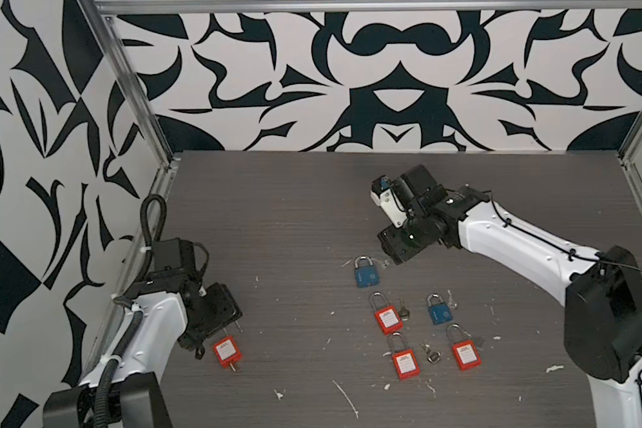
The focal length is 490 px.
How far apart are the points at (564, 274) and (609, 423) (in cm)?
22.5
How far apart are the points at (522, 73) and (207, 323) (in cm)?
85.2
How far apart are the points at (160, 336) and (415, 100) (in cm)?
80.9
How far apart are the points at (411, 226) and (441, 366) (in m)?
0.28
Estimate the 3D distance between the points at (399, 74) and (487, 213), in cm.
56.2
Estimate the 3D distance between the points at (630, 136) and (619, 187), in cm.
14.3
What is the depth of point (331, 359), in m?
0.91
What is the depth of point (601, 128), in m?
1.24
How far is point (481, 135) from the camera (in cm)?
125.5
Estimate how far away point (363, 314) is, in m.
0.96
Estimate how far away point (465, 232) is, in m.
0.66
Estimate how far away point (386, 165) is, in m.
1.26
